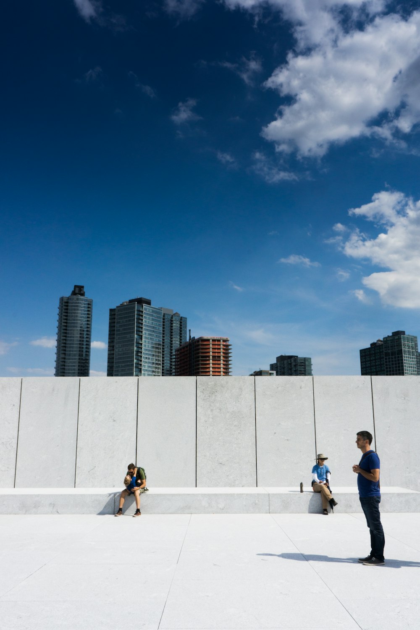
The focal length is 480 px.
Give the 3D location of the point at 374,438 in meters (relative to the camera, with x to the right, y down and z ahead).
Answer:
(4.38, 3.28, 12.74)

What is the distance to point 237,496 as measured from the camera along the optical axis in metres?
10.1

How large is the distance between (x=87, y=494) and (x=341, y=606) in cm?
672

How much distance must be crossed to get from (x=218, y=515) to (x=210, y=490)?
782mm

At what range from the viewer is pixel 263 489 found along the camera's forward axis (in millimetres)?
11219

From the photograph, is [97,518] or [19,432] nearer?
[97,518]

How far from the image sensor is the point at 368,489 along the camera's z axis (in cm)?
630

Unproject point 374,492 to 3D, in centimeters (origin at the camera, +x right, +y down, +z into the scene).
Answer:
(215, 232, 630)

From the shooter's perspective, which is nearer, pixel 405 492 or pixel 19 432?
pixel 405 492

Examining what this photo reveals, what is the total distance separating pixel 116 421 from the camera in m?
12.7

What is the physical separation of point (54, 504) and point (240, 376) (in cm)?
543

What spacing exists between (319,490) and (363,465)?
402cm

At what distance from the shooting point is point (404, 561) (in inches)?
248

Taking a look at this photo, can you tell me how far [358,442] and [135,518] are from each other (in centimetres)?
521

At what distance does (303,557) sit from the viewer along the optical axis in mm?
6566

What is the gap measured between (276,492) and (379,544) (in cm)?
426

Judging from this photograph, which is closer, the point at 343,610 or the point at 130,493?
the point at 343,610

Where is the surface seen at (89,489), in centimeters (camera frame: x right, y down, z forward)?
(-279, 405, 1115)

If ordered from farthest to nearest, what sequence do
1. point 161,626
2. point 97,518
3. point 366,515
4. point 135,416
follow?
1. point 135,416
2. point 97,518
3. point 366,515
4. point 161,626

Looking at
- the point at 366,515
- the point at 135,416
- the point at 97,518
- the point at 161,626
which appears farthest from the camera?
the point at 135,416

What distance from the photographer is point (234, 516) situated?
31.9 feet

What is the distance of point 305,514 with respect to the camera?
32.8 ft

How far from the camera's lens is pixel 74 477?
12461 millimetres
